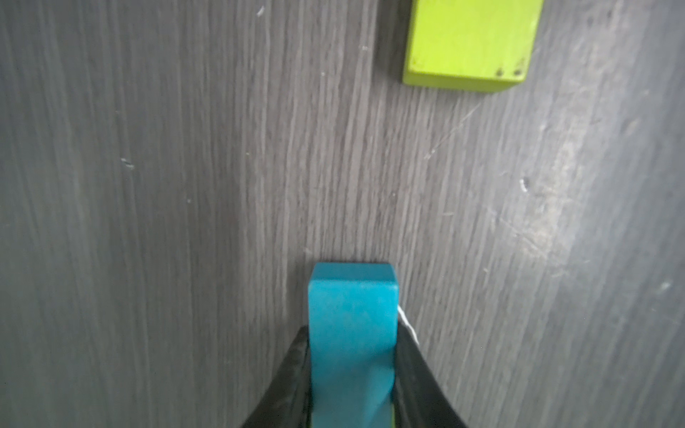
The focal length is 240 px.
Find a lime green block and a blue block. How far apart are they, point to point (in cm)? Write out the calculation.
Lime green block: at (469, 45), depth ≈ 5.8 cm
Blue block: at (353, 290), depth ≈ 7.2 cm
Difference across the image ≈ 6.6 cm
Depth difference = 7.2 - 5.8 = 1.4 cm
Total distance = √(difference across the image² + depth difference²) = √(6.6² + 1.4²) = 6.7 cm
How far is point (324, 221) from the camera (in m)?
0.085
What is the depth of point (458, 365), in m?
0.091
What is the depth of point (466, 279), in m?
0.083
